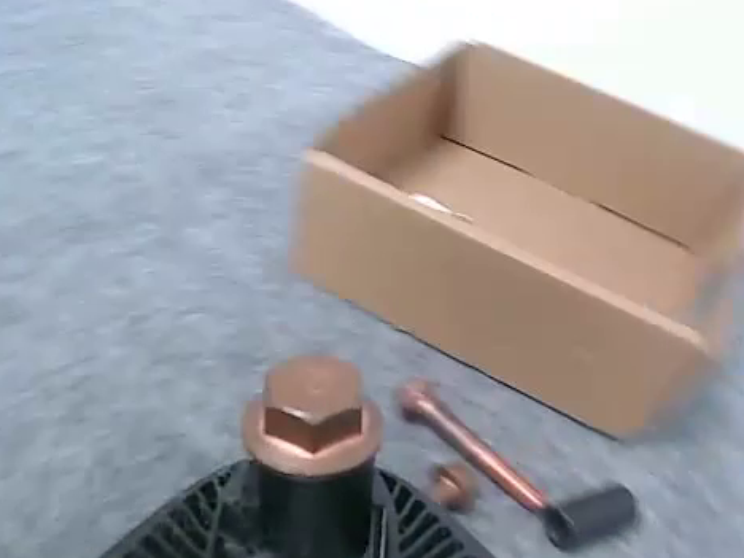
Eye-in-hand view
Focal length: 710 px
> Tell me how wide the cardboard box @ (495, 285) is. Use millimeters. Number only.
196
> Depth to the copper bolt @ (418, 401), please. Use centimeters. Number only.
30.1
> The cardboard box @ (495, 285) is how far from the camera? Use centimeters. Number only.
30.2
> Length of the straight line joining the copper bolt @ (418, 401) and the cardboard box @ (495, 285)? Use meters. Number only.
0.059
